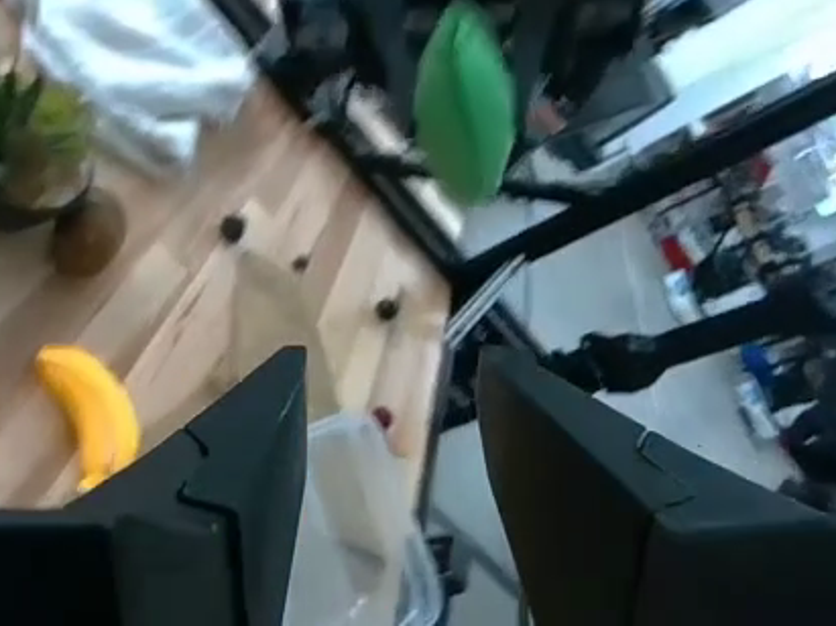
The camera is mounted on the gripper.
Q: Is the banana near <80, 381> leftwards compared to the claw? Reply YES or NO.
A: YES.
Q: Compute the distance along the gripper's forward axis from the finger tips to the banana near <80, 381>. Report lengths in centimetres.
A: Close to 26.7 centimetres.
